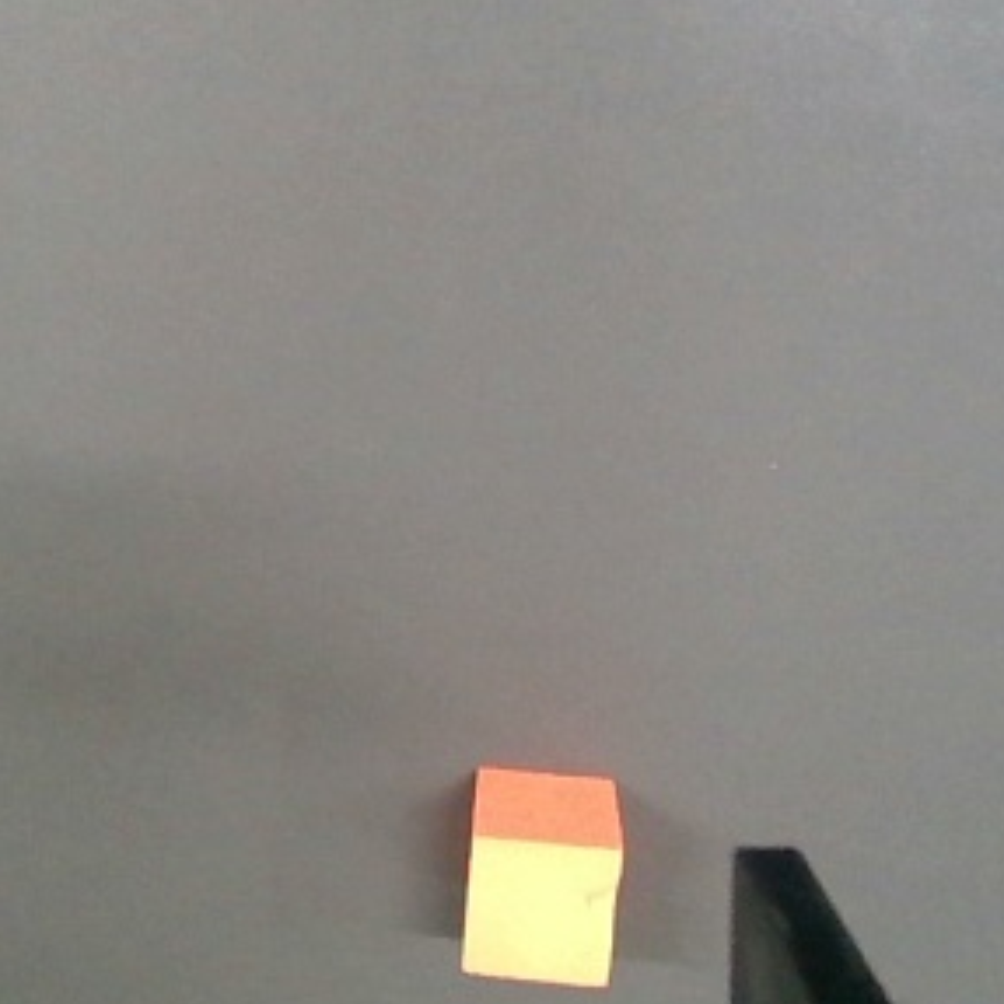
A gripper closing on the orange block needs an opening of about 0.06 m.
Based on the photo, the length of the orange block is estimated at 0.08 m.
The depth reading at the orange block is 0.55 m.
